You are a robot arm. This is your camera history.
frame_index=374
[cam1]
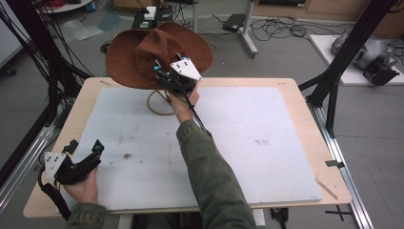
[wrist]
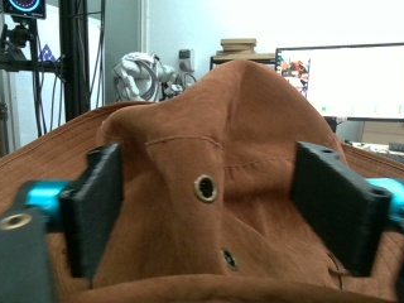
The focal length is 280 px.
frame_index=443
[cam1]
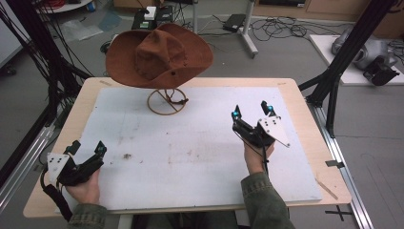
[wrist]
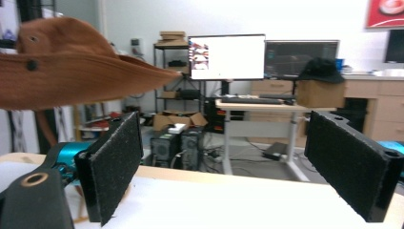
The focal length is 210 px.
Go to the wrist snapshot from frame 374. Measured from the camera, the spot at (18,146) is 147 centimetres away.
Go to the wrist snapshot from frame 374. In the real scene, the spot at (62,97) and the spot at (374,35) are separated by 259 centimetres, point to point.
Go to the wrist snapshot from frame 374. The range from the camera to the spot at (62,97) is 112 centimetres.
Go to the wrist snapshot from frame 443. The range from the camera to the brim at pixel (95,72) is 22 centimetres.
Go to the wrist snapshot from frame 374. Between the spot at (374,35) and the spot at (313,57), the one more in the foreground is the spot at (313,57).
